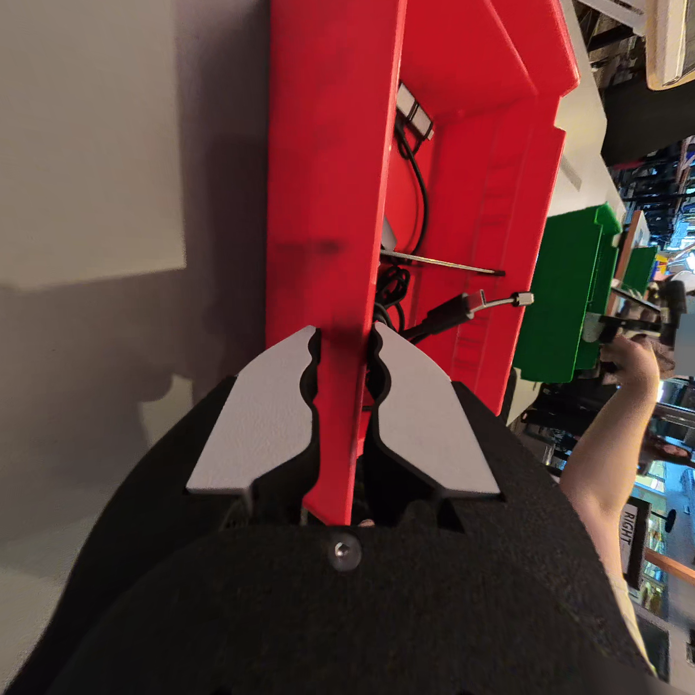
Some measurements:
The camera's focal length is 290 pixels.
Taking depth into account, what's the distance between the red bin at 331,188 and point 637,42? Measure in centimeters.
502.5 centimetres.
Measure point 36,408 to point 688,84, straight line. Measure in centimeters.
184.5 centimetres.
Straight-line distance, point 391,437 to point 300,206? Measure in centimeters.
12.2 centimetres.
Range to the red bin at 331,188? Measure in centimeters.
12.7 centimetres.
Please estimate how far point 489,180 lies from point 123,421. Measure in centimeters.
32.7 centimetres.
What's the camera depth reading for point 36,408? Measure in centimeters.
13.0 centimetres.
